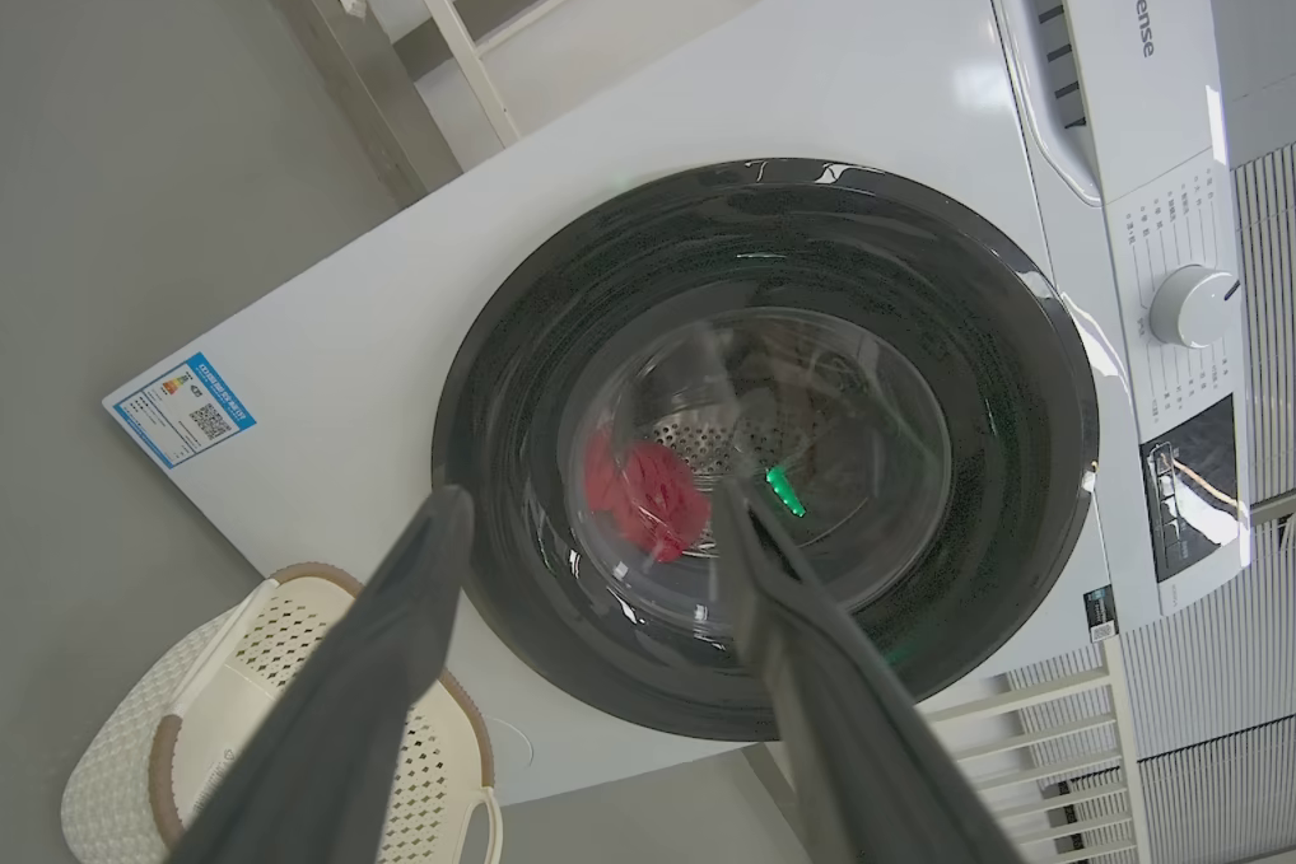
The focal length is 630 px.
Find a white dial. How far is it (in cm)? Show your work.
Location: (1190, 308)
Edges: (1179, 345), (1203, 266)
Size in the image = √((1203 − 1179)² + (345 − 266)²) = 83 px
Actual size ≈ 5.0 cm
Depth = focal length × actual size ÷ size in the image = 630 × 5.0 ÷ 83 = 38.0 cm
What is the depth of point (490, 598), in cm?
48.8
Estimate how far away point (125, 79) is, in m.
0.655
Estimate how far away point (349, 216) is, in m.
0.914
